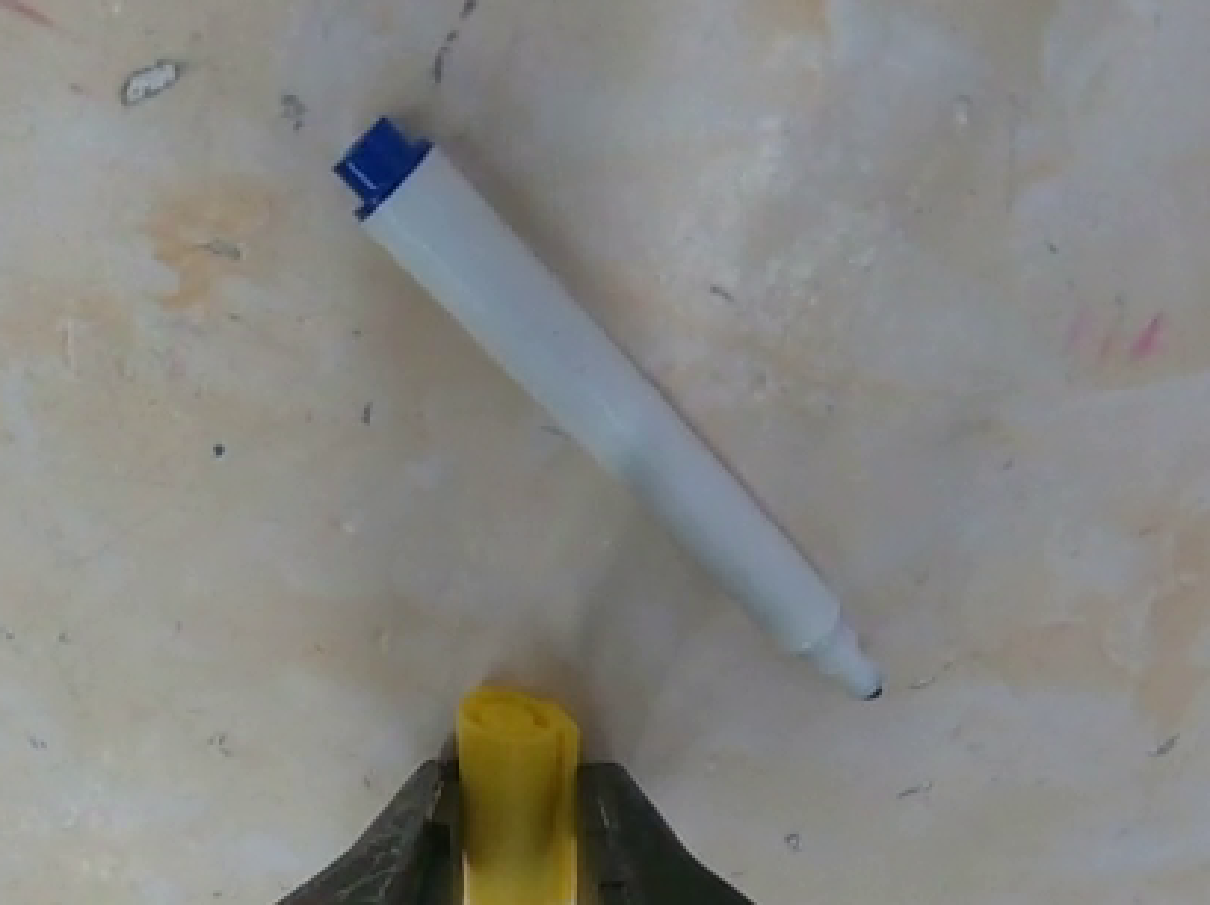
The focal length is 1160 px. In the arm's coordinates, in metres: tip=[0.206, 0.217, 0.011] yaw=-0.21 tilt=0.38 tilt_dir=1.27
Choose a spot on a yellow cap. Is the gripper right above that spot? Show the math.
Yellow cap: pixel (516, 740)
Spot straight below the gripper: (523, 781)
Gap right in the picture: about 0.000 m
Gap up in the picture: about 0.011 m
Picture right, in the arm's axes = (cos(yaw), sin(yaw)) = (cos(-0.21), sin(-0.21)) = (0.978, -0.208)
Picture up, in the arm's axes = (-sin(yaw), cos(yaw)) = (0.208, 0.978)
Move = gap right * picture right + gap up * picture up = 0.000 * (0.978, -0.208) + 0.011 * (0.208, 0.978) = (0.002, 0.011) m
New position = tip + move = (0.206, 0.217) + (0.002, 0.011) = (0.208, 0.228) m
Length of the move = sqrt(0.002^2 + 0.011^2) = 0.011 m
Lined up (within 0.02 m)? 0.011 < 0.02, so yes
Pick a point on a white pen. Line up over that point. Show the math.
White pen: pixel (418, 214)
Spot straight below the gripper: (523, 781)
Gap right in the picture: about -0.009 m
Gap up in the picture: about 0.072 m
Picture right, in the arm's axes = (cos(yaw), sin(yaw)) = (cos(-0.21), sin(-0.21)) = (0.978, -0.208)
Picture up, in the arm's axes = (-sin(yaw), cos(yaw)) = (0.208, 0.978)
Move = gap right * picture right + gap up * picture up = -0.009 * (0.978, -0.208) + 0.072 * (0.208, 0.978) = (0.006, 0.072) m
New position = tip + move = (0.206, 0.217) + (0.006, 0.072) = (0.212, 0.289) m
Length of the move = sqrt(0.006^2 + 0.072^2) = 0.072 m
Lined up to begin with (within 0.02 m)? 0.072 >= 0.02, so no
